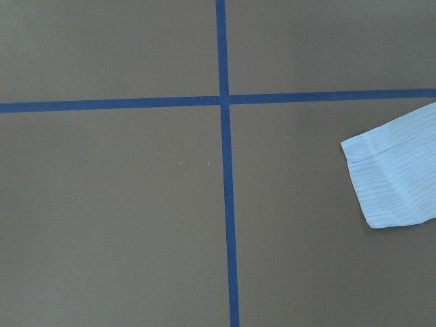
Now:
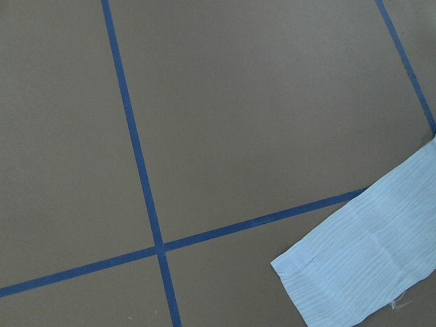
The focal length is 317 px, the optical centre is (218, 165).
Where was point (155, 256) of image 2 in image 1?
[218, 106]
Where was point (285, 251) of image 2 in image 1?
[359, 134]
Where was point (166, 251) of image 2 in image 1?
[231, 104]
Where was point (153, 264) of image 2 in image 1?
[214, 114]
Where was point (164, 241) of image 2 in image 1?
[230, 93]
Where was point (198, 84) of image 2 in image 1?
out of view
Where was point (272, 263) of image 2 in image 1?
[342, 143]
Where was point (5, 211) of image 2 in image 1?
[61, 20]
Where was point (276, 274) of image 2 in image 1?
[344, 156]
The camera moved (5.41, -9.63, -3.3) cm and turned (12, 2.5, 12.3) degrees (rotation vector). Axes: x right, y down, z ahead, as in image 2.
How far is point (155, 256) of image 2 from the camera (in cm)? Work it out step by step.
In image 1: (218, 106)
Lens distortion: small
Without the rotation = (218, 106) rotated by (-12, -2.5, -12.3) degrees = (199, 175)
Disparity in y = 175 - 256 = -81 px
Pixels from centre = 175 - 165 = 10 px
Depth = (focal length × move down - pixels from centre × move ahead) / disparity = (317 × (-9.63) - 10 × (-3.3)) / (-81) = (-3052.71 - (-33)) / (-81) = -3019.71 / (-81) = 37.3 cm
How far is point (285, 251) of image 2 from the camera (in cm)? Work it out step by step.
In image 1: (359, 134)
Lens distortion: small
Without the rotation = (359, 134) rotated by (-12, -2.5, -12.3) degrees = (339, 173)
Disparity in y = 173 - 251 = -78 px
Pixels from centre = 173 - 165 = 8 px
Depth = (focal length × move down - pixels from centre × move ahead) / disparity = (317 × (-9.63) - 8 × (-3.3)) / (-78) = (-3052.71 - (-26.4)) / (-78) = -3026.31 / (-78) = 38.8 cm
